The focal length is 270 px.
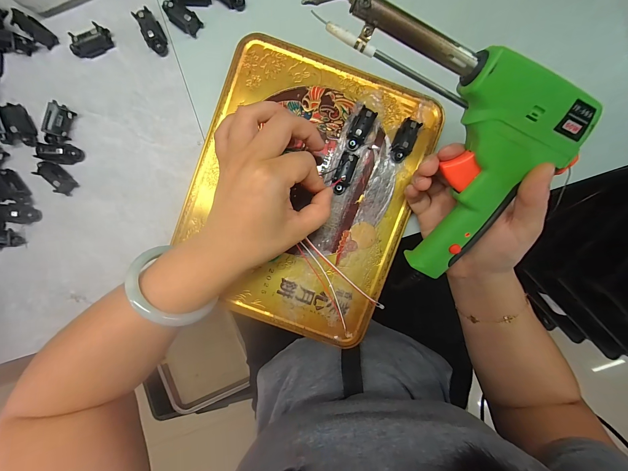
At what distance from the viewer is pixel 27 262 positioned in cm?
26.0

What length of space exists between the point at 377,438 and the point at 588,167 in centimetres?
39.5

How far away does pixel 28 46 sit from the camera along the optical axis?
0.241 m

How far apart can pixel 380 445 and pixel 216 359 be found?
721mm

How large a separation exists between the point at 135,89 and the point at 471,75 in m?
0.275

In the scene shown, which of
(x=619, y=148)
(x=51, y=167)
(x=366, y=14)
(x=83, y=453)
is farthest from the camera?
(x=619, y=148)

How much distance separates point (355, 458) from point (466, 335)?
17.0 cm

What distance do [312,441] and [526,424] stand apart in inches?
9.13

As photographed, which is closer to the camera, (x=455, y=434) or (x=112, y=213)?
(x=455, y=434)

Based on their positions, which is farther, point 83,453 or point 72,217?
point 72,217

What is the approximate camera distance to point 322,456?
8.42 inches

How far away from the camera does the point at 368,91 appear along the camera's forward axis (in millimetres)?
237

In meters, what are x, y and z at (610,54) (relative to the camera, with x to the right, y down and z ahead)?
(0.287, -0.175, 0.262)

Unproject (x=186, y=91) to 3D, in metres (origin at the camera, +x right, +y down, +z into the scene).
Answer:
(-0.118, -0.134, 0.250)

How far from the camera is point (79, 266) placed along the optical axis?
26.0 centimetres

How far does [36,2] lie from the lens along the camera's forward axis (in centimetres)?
23.3

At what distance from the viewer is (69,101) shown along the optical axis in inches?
9.80

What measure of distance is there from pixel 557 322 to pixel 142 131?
97.3cm

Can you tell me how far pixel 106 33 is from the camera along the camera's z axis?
24.1cm

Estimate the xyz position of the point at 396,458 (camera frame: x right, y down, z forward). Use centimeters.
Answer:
(6.7, 18.2, 22.0)

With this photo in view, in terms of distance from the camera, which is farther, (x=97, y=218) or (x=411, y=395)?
(x=411, y=395)

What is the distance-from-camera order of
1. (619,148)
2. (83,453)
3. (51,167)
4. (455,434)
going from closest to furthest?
(83,453) < (455,434) < (51,167) < (619,148)

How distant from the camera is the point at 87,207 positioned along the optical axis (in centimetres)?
25.7
